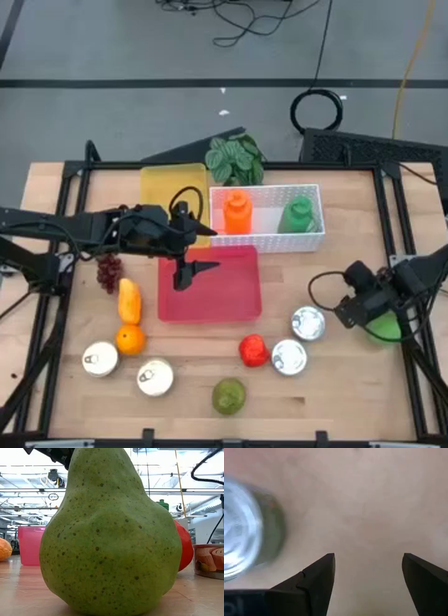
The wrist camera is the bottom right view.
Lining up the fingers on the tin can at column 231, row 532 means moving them 0.111m to the left and 0.013m up.
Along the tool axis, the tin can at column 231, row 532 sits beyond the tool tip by 0.019m.
